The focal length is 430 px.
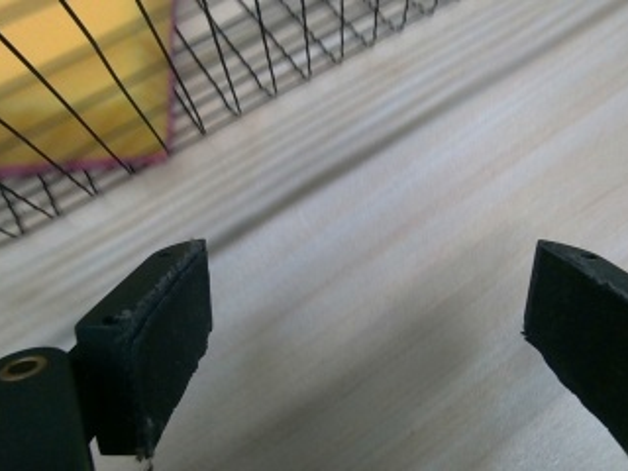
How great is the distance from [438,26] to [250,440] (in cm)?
15.1

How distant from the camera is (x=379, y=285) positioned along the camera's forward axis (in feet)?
0.409

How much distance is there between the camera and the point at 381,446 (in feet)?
0.365

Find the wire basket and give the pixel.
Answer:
[240,50]

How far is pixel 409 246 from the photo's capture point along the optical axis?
0.420ft

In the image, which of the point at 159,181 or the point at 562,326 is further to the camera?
the point at 159,181

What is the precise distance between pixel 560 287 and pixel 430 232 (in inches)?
1.99

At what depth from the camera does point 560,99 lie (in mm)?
142

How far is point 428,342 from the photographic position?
0.390ft

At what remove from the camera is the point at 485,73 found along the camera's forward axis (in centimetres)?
14.6

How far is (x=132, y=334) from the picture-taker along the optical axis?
2.54 inches

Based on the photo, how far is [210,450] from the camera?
113 mm

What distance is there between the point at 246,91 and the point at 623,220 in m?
0.129

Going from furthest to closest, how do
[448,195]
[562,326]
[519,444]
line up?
[448,195], [519,444], [562,326]

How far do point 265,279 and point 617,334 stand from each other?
8.8cm

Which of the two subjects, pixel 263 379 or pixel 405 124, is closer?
pixel 263 379

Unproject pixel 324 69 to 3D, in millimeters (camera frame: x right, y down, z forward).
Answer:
(4, -59, 150)

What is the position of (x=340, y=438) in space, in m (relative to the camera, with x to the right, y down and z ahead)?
(0.007, 0.054, 0.112)

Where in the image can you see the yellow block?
(22, 79)
